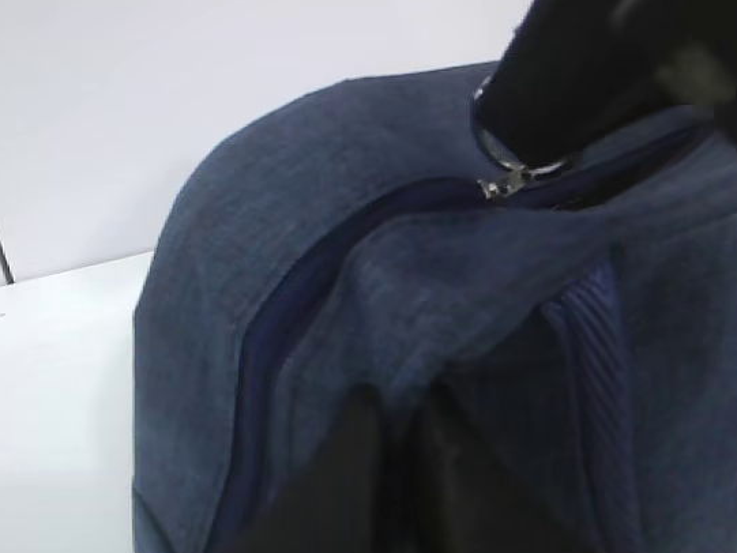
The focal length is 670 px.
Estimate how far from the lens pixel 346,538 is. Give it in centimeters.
7.3 cm
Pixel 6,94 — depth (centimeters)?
35.3 cm
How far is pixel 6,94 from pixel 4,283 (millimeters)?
113 mm
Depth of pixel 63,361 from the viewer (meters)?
0.335 m
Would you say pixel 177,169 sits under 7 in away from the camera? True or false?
false
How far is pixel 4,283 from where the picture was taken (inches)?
15.9 in
